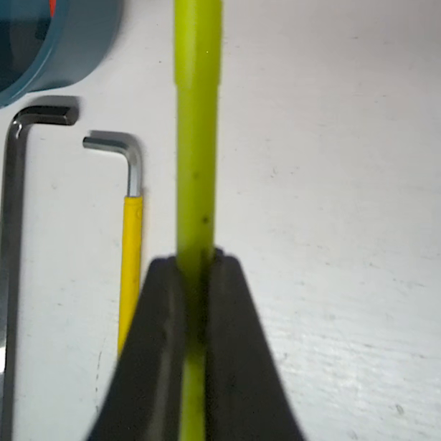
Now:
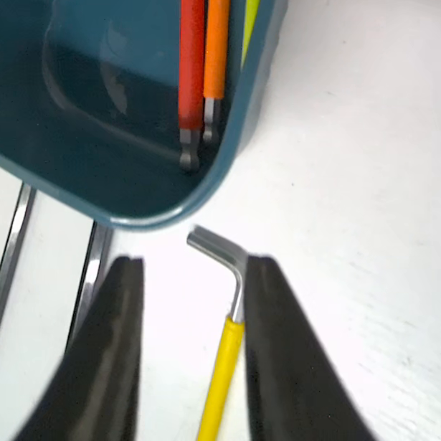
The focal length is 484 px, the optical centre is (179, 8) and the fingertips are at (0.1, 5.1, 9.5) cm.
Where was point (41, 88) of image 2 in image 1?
out of view
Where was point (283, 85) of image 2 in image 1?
out of view
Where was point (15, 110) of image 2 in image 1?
out of view
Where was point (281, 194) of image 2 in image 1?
[152, 74]
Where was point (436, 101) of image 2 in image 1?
out of view
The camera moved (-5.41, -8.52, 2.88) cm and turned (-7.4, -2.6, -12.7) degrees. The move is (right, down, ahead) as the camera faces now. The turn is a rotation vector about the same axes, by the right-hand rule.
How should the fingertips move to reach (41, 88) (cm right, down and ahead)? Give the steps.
In image 1: out of view, so can't triangulate
Depth by eye ≈ 27.7 cm
Right of the camera ≈ -7.9 cm
Down from the camera ≈ 4.3 cm
Offset = (right, down, depth) − fingertips = (-7.9, 4.3, 27.7) − (0.1, 5.1, 9.5) = (-8.0, -0.8, 18.2) cm
Between the fingers? no
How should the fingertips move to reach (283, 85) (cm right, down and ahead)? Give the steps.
In image 1: out of view, so can't triangulate
Depth by eye ≈ 23.4 cm
Right of the camera ≈ 5.0 cm
Down from the camera ≈ 3.5 cm
Offset = (right, down, depth) − fingertips = (5.0, 3.5, 23.4) − (0.1, 5.1, 9.5) = (4.9, -1.6, 13.9) cm
Between the fingers? no
